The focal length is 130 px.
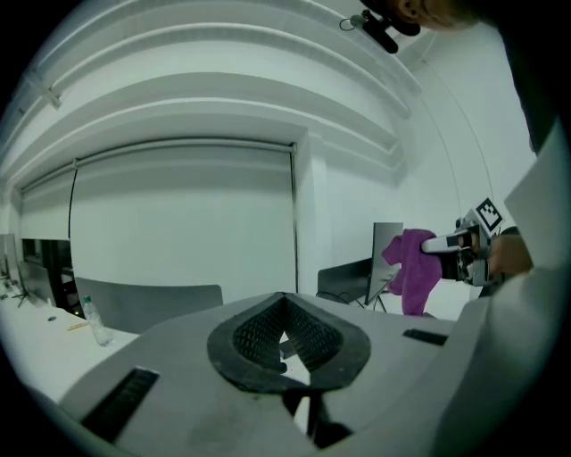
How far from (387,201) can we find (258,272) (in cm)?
114.0

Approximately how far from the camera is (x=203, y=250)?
67.4 centimetres

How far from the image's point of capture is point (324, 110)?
72.6 cm

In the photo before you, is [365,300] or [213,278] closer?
[365,300]

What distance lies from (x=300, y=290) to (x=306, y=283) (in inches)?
4.46

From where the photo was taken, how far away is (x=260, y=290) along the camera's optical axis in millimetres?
764

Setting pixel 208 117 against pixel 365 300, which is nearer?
pixel 365 300

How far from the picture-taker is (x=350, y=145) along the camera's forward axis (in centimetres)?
82.4

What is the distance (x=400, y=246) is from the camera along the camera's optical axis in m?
0.233

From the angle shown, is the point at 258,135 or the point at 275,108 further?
the point at 258,135

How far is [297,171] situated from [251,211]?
1.284ft

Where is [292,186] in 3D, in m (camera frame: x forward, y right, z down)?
(0.867, 0.061, -0.272)

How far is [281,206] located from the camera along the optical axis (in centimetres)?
83.6

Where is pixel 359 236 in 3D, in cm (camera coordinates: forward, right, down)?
(79.5, 49.6, 5.9)

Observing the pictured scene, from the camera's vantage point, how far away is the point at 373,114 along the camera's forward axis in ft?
2.600

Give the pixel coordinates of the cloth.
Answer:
(413, 268)

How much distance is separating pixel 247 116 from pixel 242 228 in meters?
0.620

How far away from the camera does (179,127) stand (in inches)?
21.19
